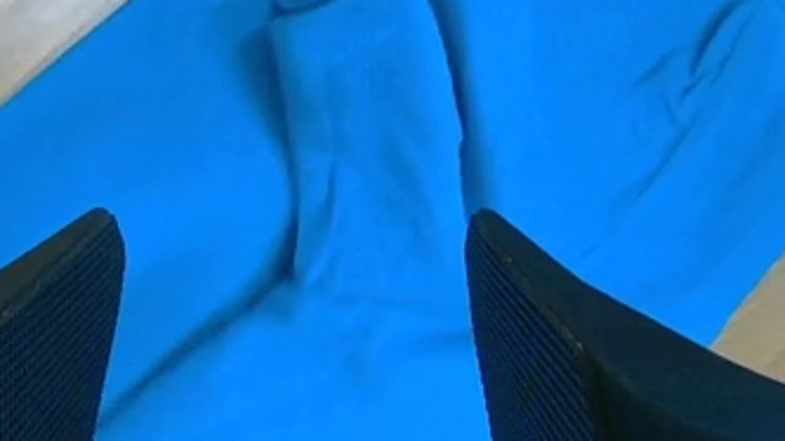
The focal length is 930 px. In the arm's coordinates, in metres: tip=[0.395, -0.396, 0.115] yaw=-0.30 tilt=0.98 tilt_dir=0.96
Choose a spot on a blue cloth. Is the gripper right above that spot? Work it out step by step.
Blue cloth: at (559, 1)
Going straight down, the gripper lands at: (151, 187)
Error right in the picture ≈ 0.132 m
Error up in the picture ≈ 0.054 m
Picture right, in the arm's axes = (cos(yaw), sin(yaw)) = (cos(-0.30), sin(-0.30)) = (0.955, -0.296)
Picture up, in the arm's axes = (-sin(yaw), cos(yaw)) = (0.296, 0.955)
Move = error right × picture right + error up × picture up = 0.132 × (0.955, -0.296) + 0.054 × (0.296, 0.955) = (0.142, 0.012) m
New position = tip + move = (0.395, -0.396) + (0.142, 0.012) = (0.537, -0.384) m
Distance to move = √(0.142² + 0.012²) = 0.143 m
Lined up (within 0.02 m)? 0.143 ≥ 0.02, so no
